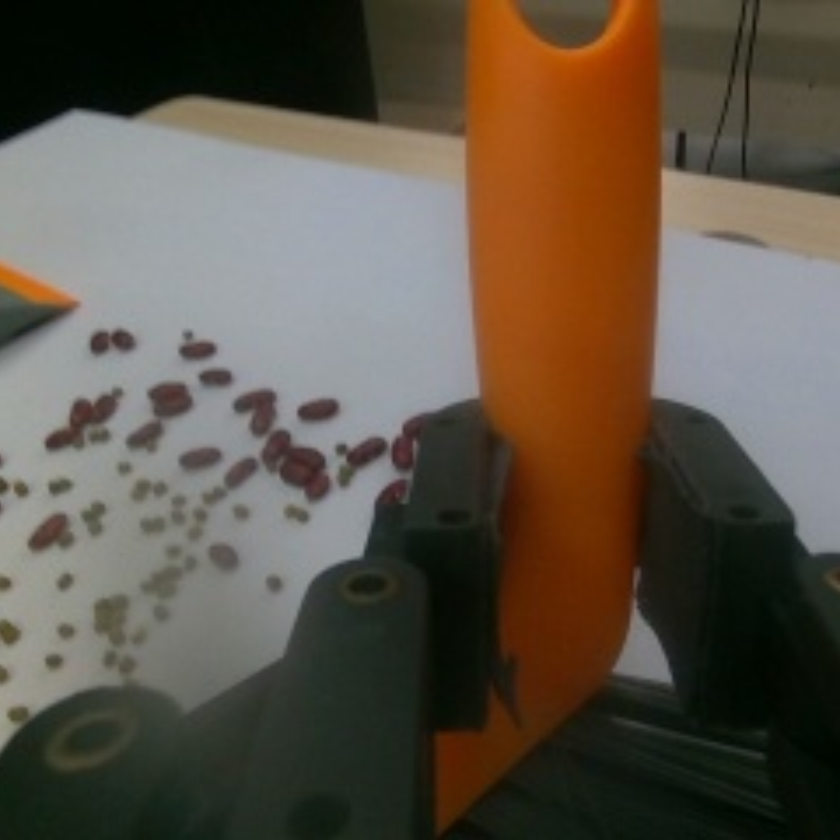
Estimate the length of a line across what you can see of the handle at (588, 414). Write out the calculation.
True size ≈ 2.0 cm
Edges: (486, 410), (650, 417)
Apparent size = √((650 - 486)² + (417 - 410)²) = 164 px
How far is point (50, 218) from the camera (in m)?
0.474
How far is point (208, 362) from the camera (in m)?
0.339
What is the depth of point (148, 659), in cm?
22.5
